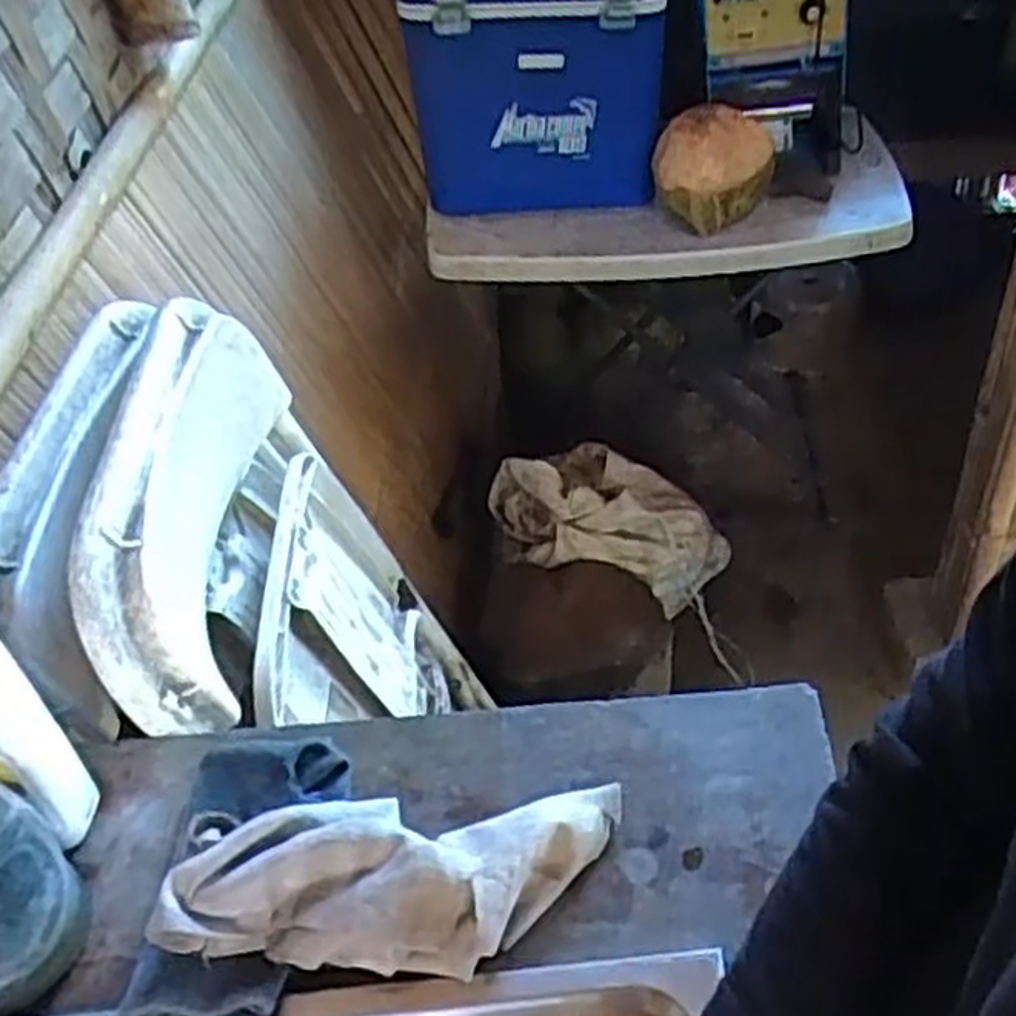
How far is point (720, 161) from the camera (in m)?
1.43
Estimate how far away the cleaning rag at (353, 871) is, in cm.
56.1
